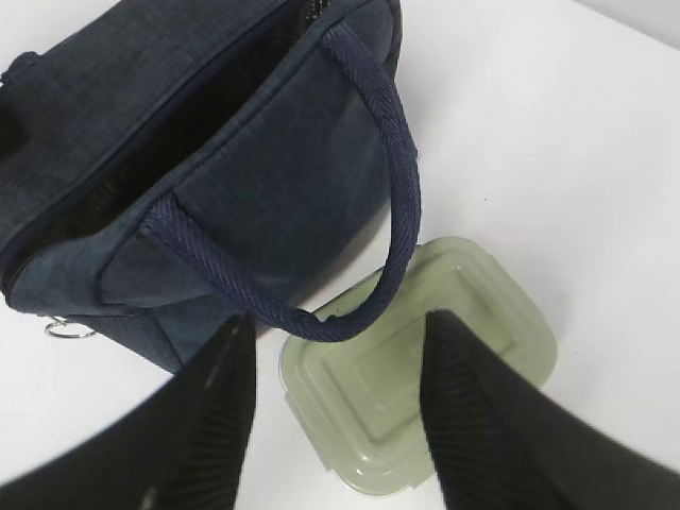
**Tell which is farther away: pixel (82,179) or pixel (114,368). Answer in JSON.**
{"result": "pixel (114,368)"}

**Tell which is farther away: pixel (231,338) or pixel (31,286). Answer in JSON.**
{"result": "pixel (31,286)"}

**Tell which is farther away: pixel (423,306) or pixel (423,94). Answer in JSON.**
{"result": "pixel (423,94)"}

